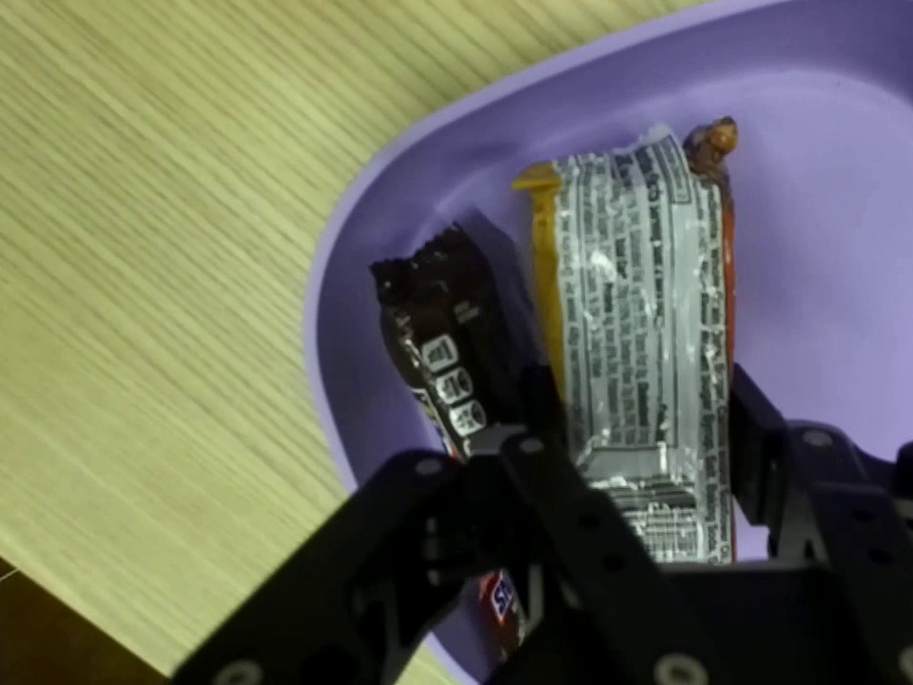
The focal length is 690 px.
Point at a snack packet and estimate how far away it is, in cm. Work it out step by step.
Position in the image: (630, 236)
Opposite edges: (543, 339), (730, 341)
Apparent size = √((730 - 543)² + (341 - 339)²) = 187 px
True size ≈ 3.9 cm
Depth = focal length · true size / apparent size = 690 · 3.9 / 187 = 14.4 cm
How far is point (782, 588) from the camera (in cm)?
9.0
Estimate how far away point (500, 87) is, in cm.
14.7
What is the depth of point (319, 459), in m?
0.214
